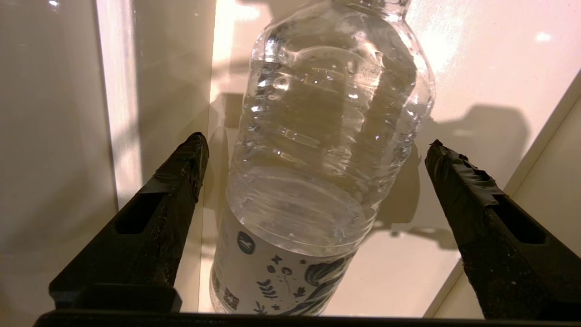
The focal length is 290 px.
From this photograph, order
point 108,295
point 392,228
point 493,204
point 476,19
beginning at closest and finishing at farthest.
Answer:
point 108,295, point 493,204, point 476,19, point 392,228

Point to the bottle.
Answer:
[327,136]

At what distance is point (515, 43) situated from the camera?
0.137 metres

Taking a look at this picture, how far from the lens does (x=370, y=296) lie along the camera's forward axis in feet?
0.718

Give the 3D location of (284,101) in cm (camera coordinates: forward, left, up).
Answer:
(11.0, 0.3, 2.4)

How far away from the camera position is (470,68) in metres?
0.142

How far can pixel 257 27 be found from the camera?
0.464ft

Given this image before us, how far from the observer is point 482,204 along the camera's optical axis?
0.299ft

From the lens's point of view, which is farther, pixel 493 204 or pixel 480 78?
pixel 480 78

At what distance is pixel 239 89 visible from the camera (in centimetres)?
15.4

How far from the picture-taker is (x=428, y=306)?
0.224 metres

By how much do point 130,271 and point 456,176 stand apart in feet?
0.355

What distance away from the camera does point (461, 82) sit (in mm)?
146

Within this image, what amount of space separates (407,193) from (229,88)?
11.8 cm

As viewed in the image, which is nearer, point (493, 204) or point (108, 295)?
point (108, 295)

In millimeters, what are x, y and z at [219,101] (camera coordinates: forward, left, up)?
(156, 39, 34)

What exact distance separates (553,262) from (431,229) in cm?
11.9
